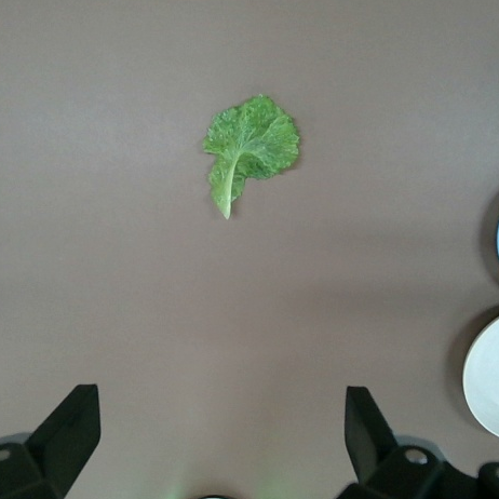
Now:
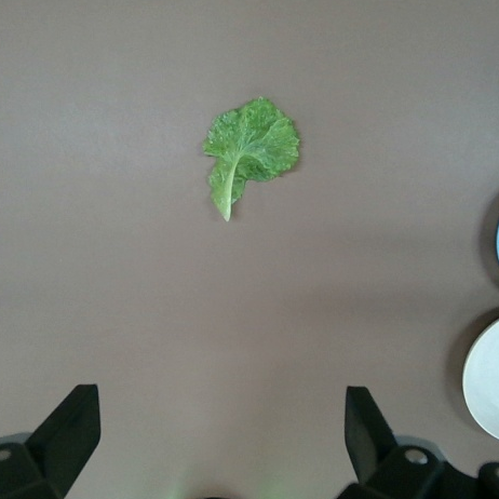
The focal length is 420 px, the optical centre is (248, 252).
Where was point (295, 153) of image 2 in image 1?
[295, 151]
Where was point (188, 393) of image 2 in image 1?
[188, 392]
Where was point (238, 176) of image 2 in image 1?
[237, 174]
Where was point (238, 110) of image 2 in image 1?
[237, 108]
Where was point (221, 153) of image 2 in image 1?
[221, 151]
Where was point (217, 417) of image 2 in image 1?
[217, 416]
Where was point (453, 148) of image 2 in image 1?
[453, 145]
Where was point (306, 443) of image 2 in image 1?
[306, 441]
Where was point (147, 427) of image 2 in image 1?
[147, 426]
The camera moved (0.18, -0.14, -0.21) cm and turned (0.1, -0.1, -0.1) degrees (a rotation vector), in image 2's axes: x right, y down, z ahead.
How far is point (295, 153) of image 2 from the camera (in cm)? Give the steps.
Match in image 1: (295, 151)
Lens distortion: small
Corrected for the turn = (295, 151) rotated by (-0.1, 0.1, 0.1) degrees = (296, 152)
Disparity in x = 296 - 295 = 1 px, too small to triangulate
Estimated depth ≈ 57.9 cm
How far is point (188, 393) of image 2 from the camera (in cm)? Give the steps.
Match in image 1: (188, 392)
Lens distortion: small
Corrected for the turn = (188, 392) rotated by (-0.1, 0.1, 0.1) degrees = (188, 393)
Disparity in x = 188 - 188 = 0 px, too small to triangulate
Estimated depth ≈ 66.5 cm
